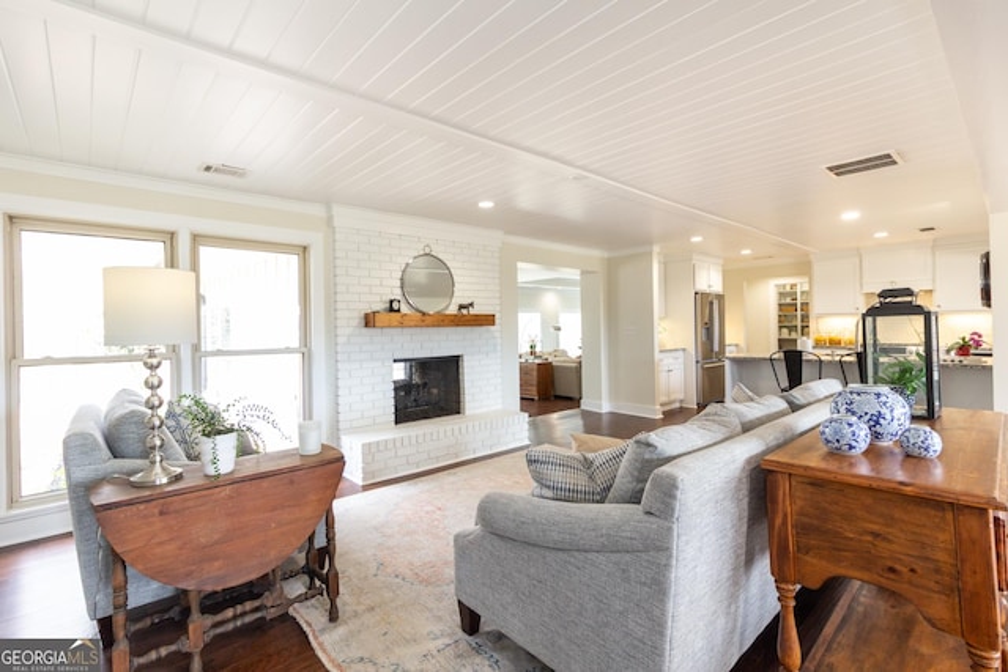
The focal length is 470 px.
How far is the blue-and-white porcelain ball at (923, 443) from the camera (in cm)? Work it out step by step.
Opposite edges: (898, 442), (942, 442)
Physical size ≈ 13.6 cm
Size in the image = 942 - 898 = 44 px
Distance = focal length · physical size / size in the image = 470 · 13.6 / 44 = 145.3 cm
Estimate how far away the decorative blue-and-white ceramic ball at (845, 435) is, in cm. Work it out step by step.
Opposite edges: (819, 435), (871, 435)
Physical size ≈ 16.6 cm
Size in the image = 871 - 819 = 52 px
Distance = focal length · physical size / size in the image = 470 · 16.6 / 52 = 150.0 cm
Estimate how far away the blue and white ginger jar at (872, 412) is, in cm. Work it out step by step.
Opposite edges: (830, 413), (911, 413)
Physical size ≈ 27.6 cm
Size in the image = 911 - 830 = 81 px
Distance = focal length · physical size / size in the image = 470 · 27.6 / 81 = 160.1 cm
